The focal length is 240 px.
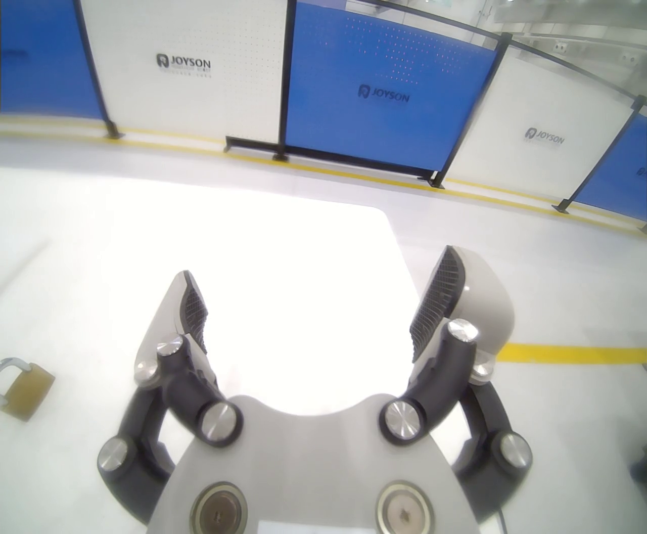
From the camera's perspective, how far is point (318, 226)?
47.4cm

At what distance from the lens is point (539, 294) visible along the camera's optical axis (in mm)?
1410

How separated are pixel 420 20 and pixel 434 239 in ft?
4.82

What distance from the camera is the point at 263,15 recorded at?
1.52 metres

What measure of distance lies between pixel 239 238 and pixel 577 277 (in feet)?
7.54

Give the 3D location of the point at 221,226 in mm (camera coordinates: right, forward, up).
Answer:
(-170, 434, 56)

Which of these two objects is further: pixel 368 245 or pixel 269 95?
pixel 269 95

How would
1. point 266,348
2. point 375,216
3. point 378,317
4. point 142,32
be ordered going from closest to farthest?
point 266,348 → point 378,317 → point 375,216 → point 142,32

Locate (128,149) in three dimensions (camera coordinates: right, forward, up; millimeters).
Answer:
(-1542, 1927, 887)

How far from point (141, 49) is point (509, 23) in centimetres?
265.1

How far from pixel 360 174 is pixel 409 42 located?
0.97m

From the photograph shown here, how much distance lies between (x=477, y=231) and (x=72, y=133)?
349.1cm

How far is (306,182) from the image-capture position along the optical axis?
1.94 meters

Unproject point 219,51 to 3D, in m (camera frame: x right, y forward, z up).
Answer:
(-0.691, 1.662, 1.468)

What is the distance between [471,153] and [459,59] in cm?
77.4

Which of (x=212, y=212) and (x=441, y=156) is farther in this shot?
(x=441, y=156)

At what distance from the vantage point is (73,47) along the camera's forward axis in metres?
1.60

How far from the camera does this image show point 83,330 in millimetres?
267

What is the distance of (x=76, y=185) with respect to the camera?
1.497 feet

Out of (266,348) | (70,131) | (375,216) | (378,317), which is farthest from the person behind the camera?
(70,131)

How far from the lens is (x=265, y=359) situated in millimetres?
276

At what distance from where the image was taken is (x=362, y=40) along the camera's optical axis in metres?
1.58

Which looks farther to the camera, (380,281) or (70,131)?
(70,131)
